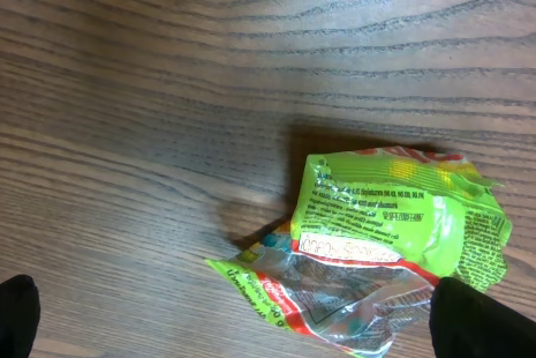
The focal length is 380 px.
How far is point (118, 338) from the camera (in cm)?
27.7
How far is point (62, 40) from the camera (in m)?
0.191
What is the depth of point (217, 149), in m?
0.210
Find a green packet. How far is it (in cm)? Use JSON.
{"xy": [398, 225], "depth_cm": 16.2}
